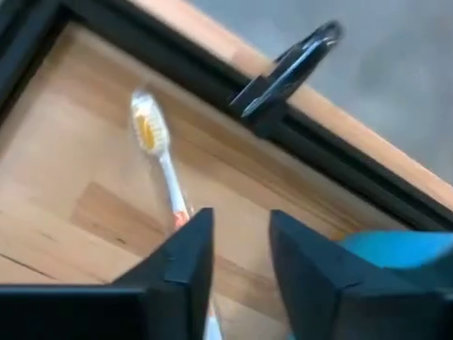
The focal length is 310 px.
State whether the handle at (176,204) appears left or right of the gripper. Tell me briefly.
Easy: left.
Looking down the gripper's axis, how far ahead of the tips is the handle at (176,204) in meters? Tell me briefly.
The handle at (176,204): 0.057 m.
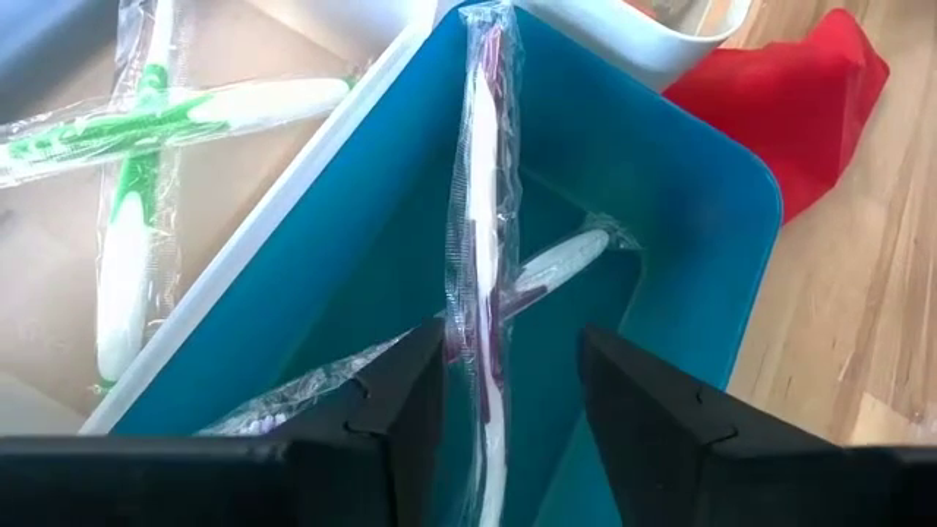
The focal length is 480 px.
State whether the teal bin at (688,191) appears left or right of the gripper. Tell me briefly.
Easy: right.
Looking down the gripper's axis, how far ahead of the tips is the dark handle at (480,220) in meters? Tell me briefly.
The dark handle at (480,220): 0.039 m.
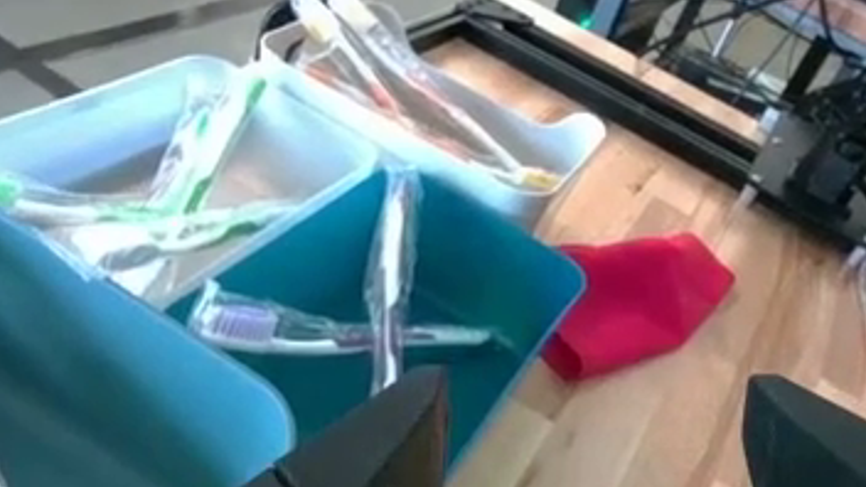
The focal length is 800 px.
State whether the bins at (104,365) appears left or right of the gripper. Tell me briefly.
Easy: left.
Looking down the gripper's axis, how far ahead of the tips is the bins at (104,365) in meters? Tell me briefly.
The bins at (104,365): 0.172 m.
